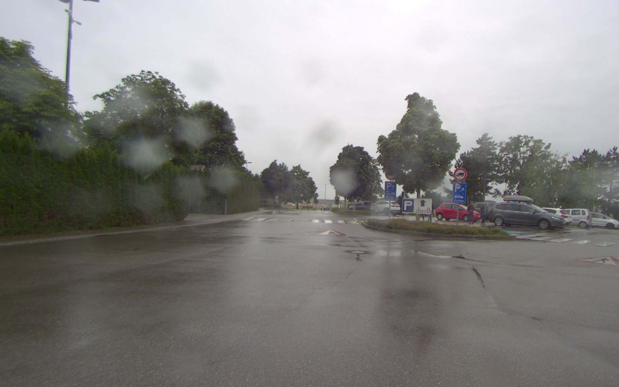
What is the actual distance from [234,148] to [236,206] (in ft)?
44.2

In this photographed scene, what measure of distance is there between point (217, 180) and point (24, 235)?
13837mm

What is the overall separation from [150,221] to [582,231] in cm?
3383

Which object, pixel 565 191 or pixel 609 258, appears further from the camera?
pixel 565 191

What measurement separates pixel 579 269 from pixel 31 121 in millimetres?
17477

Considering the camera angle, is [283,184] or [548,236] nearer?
[548,236]

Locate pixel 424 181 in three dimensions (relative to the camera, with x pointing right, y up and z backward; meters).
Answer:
(5.57, 0.57, -17.67)

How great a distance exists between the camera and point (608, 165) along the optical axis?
56.3 m

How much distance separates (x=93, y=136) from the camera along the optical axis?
25894 mm

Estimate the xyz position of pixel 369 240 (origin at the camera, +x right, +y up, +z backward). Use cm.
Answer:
(212, -159, -1290)

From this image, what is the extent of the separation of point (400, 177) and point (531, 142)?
5464 cm

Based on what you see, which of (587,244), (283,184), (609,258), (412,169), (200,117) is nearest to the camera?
(609,258)

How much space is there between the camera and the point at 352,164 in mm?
38057

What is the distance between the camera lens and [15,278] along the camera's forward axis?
11.6 metres

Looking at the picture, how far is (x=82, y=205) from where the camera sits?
13665 mm

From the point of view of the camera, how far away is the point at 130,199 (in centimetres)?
1590

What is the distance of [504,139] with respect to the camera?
63.7 m

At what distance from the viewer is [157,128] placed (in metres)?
23.8

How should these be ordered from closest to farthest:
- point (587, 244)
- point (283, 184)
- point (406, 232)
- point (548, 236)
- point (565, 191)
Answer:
point (587, 244) → point (406, 232) → point (548, 236) → point (565, 191) → point (283, 184)

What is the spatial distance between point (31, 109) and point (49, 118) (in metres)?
0.68

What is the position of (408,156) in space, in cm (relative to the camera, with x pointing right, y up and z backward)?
(530, 193, -1965)

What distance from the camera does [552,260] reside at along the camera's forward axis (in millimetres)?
9132

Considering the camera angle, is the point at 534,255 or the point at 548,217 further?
the point at 548,217
